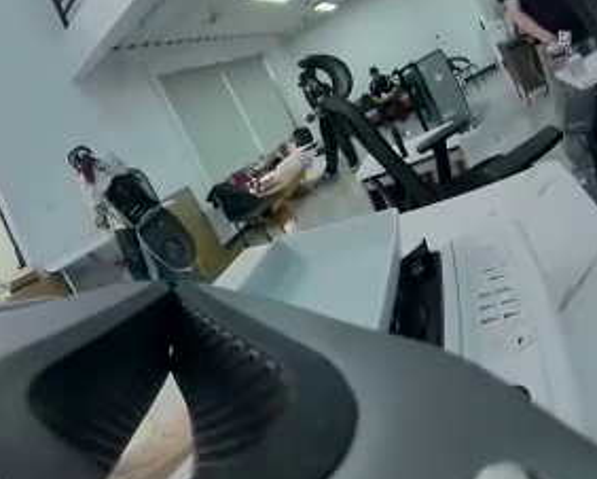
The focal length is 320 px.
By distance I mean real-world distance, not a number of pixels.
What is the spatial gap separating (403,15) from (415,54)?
26.84 inches

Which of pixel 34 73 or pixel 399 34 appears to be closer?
pixel 34 73

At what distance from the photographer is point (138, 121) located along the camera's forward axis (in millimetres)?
3074

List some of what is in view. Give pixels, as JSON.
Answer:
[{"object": "stove", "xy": [346, 265]}]

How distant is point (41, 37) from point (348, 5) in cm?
511.1

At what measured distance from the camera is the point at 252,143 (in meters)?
4.859

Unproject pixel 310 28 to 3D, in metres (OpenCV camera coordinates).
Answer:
(0.470, -3.811, 5.325)

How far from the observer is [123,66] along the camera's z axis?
2908 mm

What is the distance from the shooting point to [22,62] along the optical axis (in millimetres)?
1912

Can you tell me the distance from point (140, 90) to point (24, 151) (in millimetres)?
1618

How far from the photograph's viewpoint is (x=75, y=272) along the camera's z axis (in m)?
2.194

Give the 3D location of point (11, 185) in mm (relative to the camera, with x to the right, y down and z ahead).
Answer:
(-2340, -287, 1960)

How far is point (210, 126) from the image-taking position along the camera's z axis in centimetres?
413.5

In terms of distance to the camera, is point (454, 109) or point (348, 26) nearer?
point (454, 109)

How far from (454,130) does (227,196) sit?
2.492m

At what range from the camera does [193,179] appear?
144.45 inches

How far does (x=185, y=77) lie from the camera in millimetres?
3824

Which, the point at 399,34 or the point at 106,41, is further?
the point at 399,34
